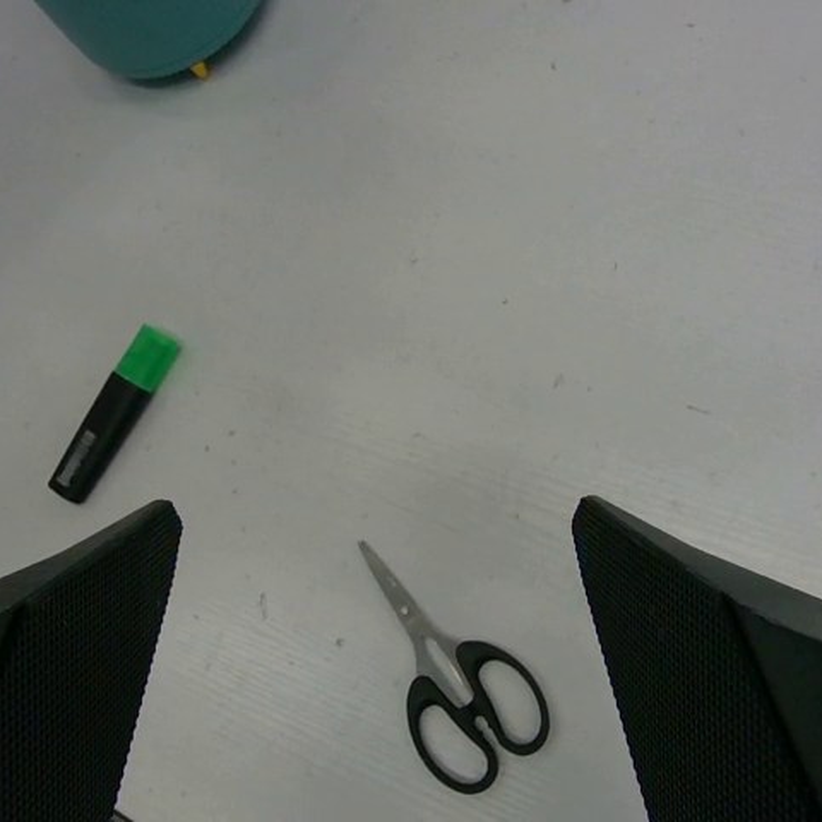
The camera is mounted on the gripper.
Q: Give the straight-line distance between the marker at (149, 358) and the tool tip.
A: 26.0 cm.
